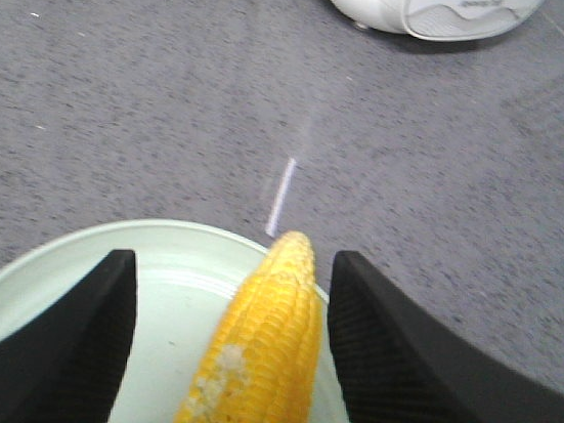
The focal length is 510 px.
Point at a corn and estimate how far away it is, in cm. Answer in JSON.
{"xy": [255, 374], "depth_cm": 17.3}
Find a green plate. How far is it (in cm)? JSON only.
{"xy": [193, 264], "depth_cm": 24.8}
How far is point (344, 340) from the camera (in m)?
0.108
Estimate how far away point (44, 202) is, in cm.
27.1
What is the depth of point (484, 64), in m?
0.455
